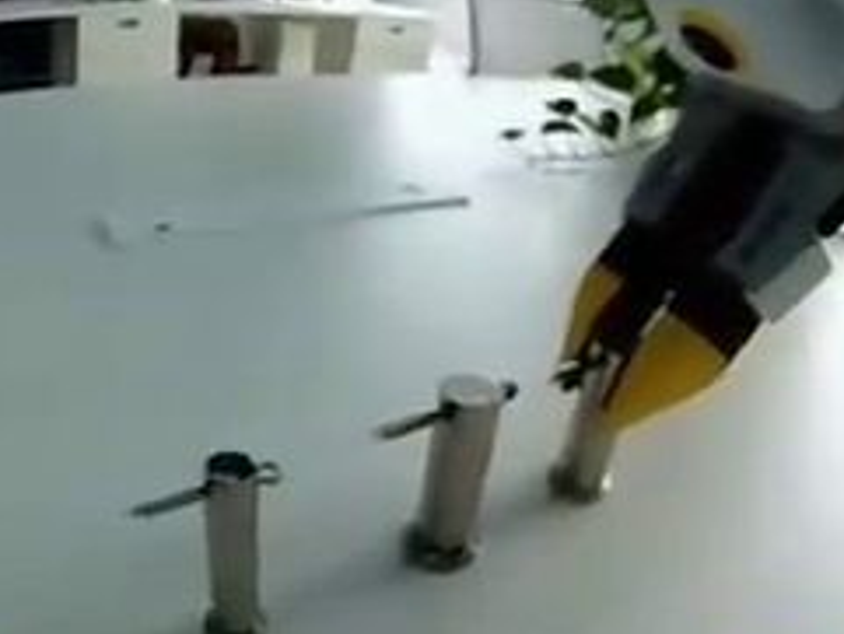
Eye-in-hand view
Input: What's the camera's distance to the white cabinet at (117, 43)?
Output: 2523 millimeters
